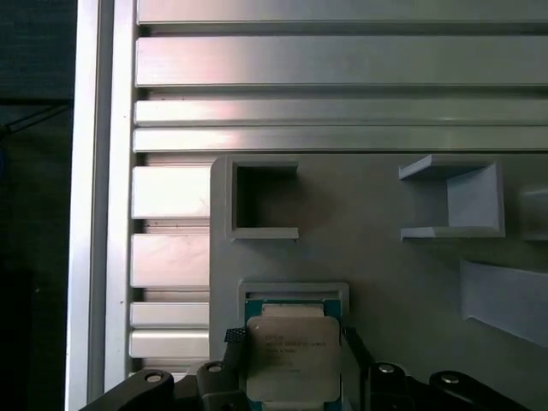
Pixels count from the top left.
Between the holder near (291, 290) and the cpu near (291, 356), the object deeper in the scene is the holder.
In the depth comparison of point (126, 180) and point (43, 385), the closer one is point (126, 180).
Relative to the camera, point (132, 57) sits at a depth of 8.1 inches.
When point (282, 307) and point (264, 255) are compared by distance to the camera, the closer is point (282, 307).
Point (453, 326) is at a depth of 7.4 inches.
The holder near (291, 290) lies at a distance from the cpu near (291, 356) of about 1.4 inches.
The distance from the camera to point (17, 197) is 41.4 inches.
